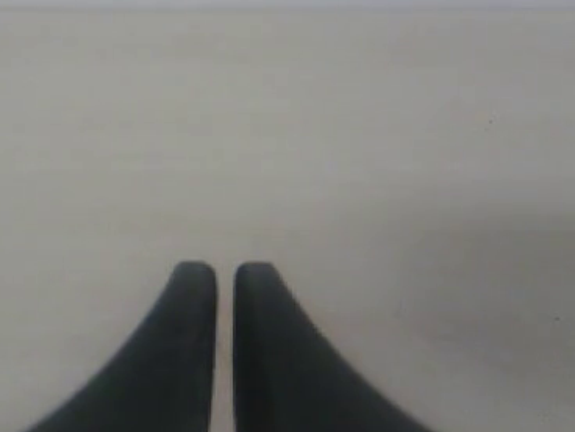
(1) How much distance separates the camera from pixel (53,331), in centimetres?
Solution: 37.2
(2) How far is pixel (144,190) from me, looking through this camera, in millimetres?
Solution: 460
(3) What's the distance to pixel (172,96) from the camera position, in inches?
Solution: 21.7
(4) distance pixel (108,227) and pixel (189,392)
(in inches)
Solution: 14.4
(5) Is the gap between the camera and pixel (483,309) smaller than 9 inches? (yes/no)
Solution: no
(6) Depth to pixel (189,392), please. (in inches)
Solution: 3.1
